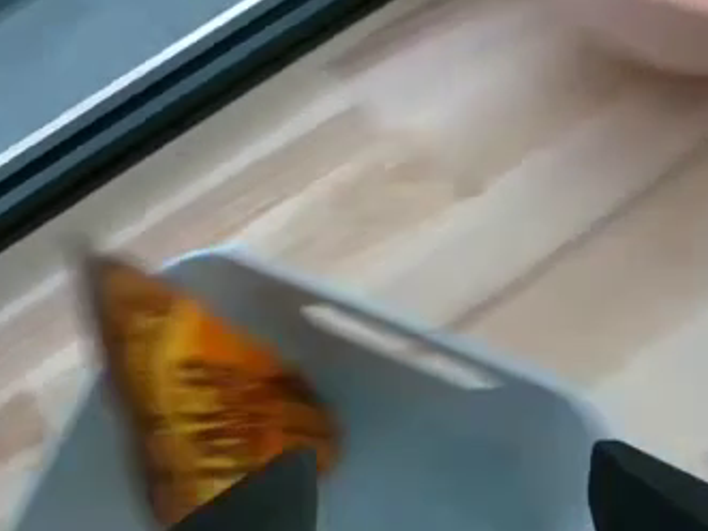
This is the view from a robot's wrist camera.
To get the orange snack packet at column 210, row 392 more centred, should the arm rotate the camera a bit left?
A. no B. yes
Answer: B
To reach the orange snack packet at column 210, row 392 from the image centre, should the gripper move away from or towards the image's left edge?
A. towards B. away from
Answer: A
